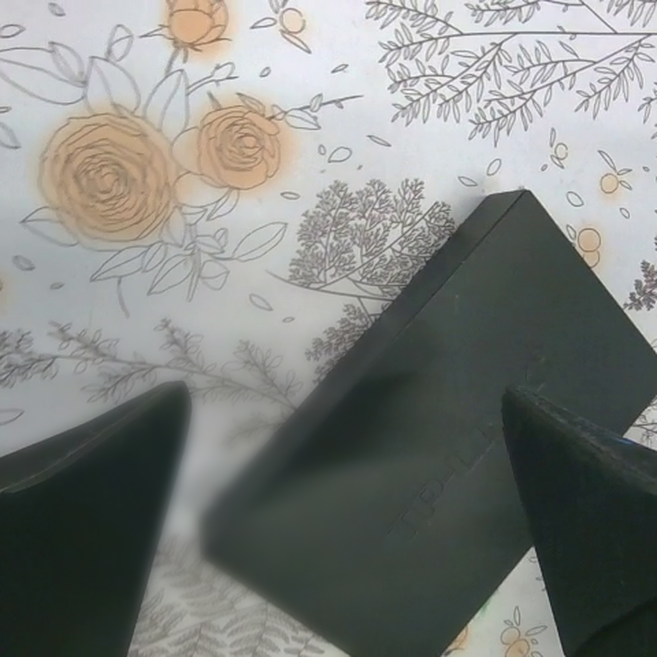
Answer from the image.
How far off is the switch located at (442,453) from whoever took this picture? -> Roughly 184 millimetres
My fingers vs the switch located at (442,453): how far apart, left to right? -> 33 millimetres to the right
